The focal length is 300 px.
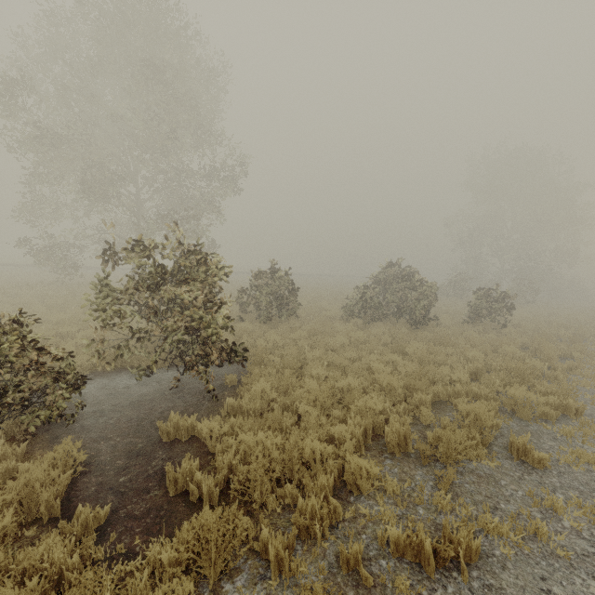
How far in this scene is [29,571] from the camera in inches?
107

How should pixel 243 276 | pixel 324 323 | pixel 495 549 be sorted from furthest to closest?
1. pixel 243 276
2. pixel 324 323
3. pixel 495 549

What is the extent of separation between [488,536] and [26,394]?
6639 mm

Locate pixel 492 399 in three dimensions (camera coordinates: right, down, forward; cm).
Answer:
(451, 236, 689)

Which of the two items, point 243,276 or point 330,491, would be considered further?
point 243,276

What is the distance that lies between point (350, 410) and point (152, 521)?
412cm

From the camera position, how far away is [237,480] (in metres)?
4.25

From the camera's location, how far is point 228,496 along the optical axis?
411cm

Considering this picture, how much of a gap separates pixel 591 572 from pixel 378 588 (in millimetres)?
2398

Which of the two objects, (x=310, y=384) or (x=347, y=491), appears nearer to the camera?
(x=347, y=491)

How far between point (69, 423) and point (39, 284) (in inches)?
741

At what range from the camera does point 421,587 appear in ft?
9.62

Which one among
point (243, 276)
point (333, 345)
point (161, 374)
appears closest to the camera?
point (161, 374)

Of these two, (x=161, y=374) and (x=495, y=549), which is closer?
(x=495, y=549)

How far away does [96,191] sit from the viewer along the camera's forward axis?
55.9 feet

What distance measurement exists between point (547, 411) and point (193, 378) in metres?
8.39

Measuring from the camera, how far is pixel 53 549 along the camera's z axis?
9.34 ft

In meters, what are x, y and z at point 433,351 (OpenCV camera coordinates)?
(4.78, 1.91, 10.45)

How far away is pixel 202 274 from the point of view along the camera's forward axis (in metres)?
6.82

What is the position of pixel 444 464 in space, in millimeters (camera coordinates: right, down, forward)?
(2376, 2691, 4797)

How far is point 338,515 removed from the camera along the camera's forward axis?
361 cm

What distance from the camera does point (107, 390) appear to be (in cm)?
695

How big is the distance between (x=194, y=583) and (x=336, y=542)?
4.94 ft
